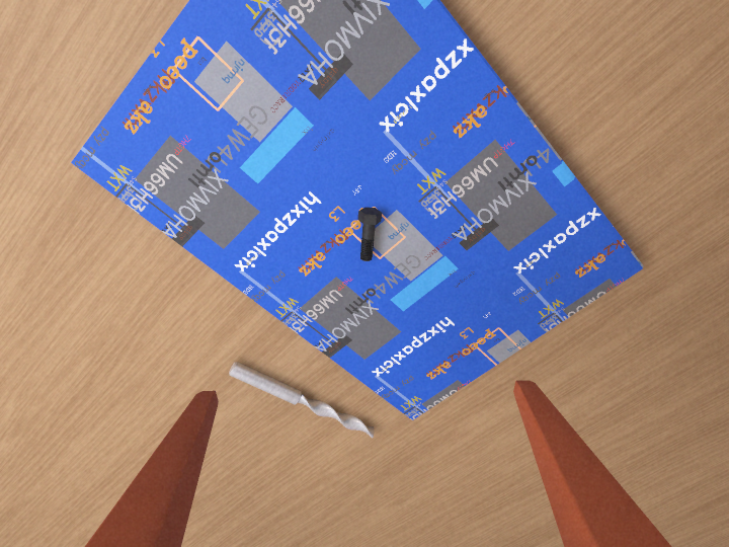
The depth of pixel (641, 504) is 0.357 metres.
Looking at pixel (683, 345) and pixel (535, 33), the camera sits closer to pixel (535, 33).
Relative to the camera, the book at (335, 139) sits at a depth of 0.202 metres.
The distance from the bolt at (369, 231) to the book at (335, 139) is 0.043 metres.
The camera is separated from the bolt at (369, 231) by 0.216 metres.
